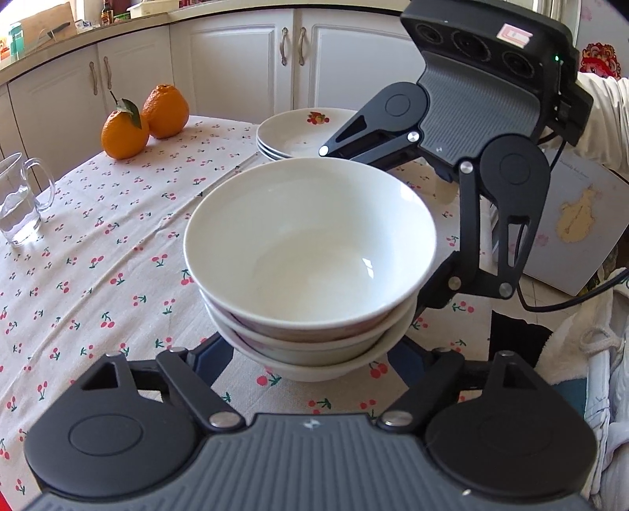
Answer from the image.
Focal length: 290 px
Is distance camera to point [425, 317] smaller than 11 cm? no
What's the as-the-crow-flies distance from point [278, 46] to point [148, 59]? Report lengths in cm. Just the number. 60
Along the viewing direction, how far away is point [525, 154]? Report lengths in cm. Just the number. 12
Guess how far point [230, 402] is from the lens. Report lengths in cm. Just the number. 15
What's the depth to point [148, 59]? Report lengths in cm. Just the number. 87
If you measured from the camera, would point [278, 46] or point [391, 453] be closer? point [391, 453]
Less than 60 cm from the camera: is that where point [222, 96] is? no
